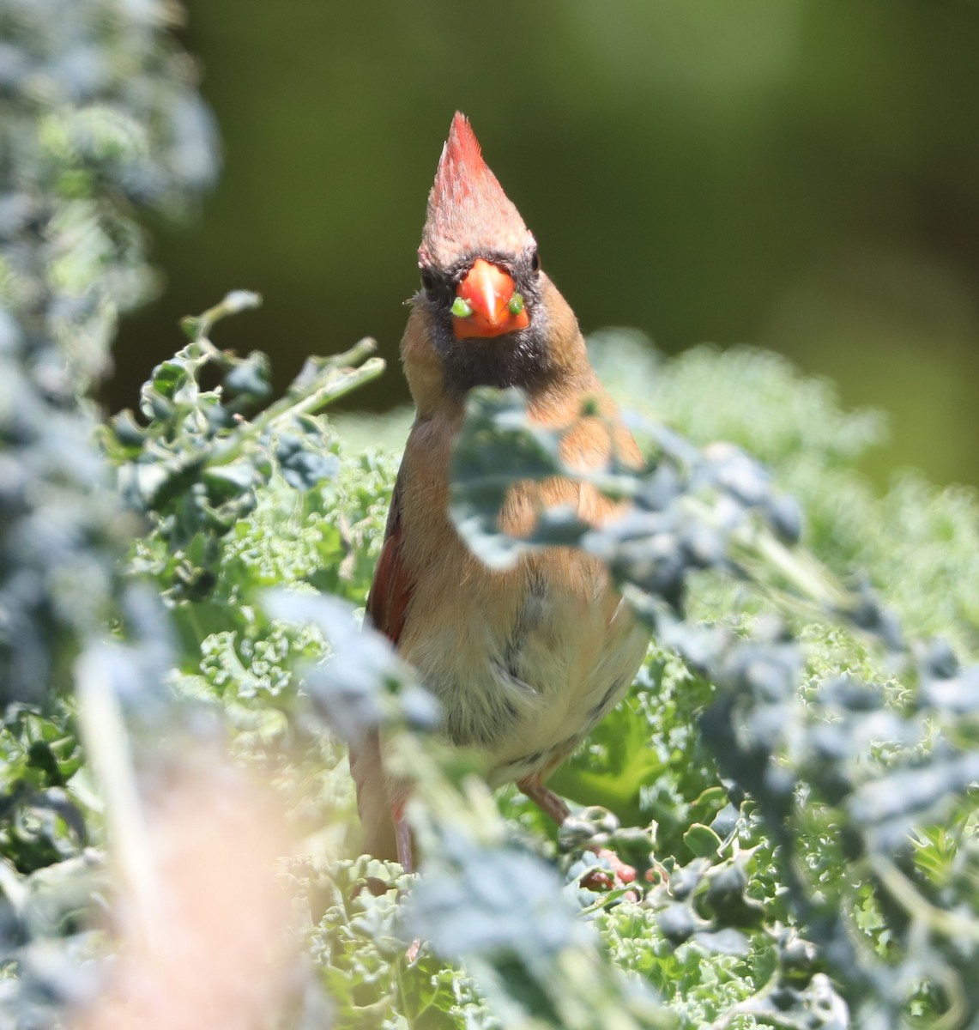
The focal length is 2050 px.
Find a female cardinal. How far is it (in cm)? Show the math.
Position in the image: (428, 576)
Edge pixels: (464, 118), (500, 782)
Apparent size = sqrt((500 - 464)^2 + (782 - 118)^2) = 665 px
Physical size: about 16.0 cm
Distance from the camera = focal length * physical size / apparent size = 2050 * 16.0 / 665 = 49.3 cm
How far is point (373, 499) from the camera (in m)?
0.491
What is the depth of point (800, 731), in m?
0.302
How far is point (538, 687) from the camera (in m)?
0.481
